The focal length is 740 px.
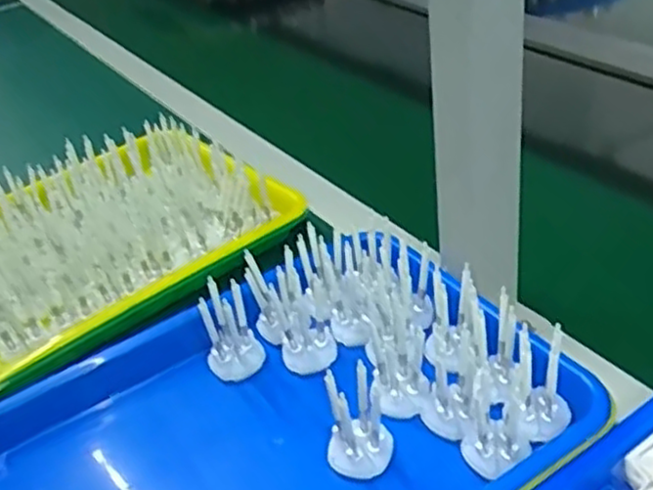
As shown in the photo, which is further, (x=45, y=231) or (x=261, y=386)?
(x=45, y=231)

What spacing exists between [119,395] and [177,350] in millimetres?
46

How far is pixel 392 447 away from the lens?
430 millimetres

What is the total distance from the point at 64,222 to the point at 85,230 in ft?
0.060

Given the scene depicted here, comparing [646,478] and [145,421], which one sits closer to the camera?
[646,478]

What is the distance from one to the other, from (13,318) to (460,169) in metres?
0.347

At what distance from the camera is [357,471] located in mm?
426

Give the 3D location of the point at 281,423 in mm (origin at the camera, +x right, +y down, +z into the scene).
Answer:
(-28, 112, 473)

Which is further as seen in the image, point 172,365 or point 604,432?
point 172,365

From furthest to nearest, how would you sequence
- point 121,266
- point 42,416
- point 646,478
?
point 121,266, point 42,416, point 646,478

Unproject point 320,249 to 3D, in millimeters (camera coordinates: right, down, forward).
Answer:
(-4, 3, 526)

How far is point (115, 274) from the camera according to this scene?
2.011ft

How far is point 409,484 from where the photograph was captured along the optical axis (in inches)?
16.38

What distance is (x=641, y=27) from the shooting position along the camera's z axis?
179.1cm

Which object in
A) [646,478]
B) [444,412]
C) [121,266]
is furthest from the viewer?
[121,266]

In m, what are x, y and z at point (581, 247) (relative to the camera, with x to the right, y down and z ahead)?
(0.272, 0.003, 0.778)

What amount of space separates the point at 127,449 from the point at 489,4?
340 mm

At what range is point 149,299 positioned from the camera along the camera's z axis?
1.866 feet

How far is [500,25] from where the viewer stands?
0.421m

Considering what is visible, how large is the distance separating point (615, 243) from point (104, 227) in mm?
517

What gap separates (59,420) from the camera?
488 mm

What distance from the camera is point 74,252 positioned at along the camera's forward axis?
591 millimetres

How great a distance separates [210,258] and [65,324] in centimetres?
11.7
